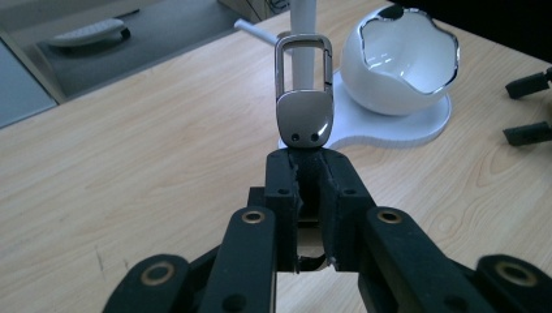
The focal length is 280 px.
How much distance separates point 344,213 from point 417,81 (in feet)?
1.172

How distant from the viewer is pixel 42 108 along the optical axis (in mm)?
1236

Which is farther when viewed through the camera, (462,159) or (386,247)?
(462,159)

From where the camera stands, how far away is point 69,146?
0.371 m

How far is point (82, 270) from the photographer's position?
0.881 ft

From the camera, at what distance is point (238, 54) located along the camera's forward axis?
0.490 meters

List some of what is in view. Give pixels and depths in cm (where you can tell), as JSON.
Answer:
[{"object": "keyring clip", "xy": [303, 98]}, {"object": "bowl", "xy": [400, 61], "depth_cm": 38.3}]

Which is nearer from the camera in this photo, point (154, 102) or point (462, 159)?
point (462, 159)

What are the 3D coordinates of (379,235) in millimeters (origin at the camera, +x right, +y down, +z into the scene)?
(24, 18, 66)

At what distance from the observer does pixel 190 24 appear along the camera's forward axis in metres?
1.775

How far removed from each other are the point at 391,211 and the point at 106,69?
1.785 m

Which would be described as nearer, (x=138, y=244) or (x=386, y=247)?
(x=386, y=247)

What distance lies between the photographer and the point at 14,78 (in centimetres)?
111.2

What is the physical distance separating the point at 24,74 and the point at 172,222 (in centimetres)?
128.5

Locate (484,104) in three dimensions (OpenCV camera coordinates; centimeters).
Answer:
(28.8, -7.1, 38.7)

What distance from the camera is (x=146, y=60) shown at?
154.3 cm

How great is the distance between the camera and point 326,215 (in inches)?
3.59

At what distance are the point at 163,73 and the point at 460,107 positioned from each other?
45.1 centimetres
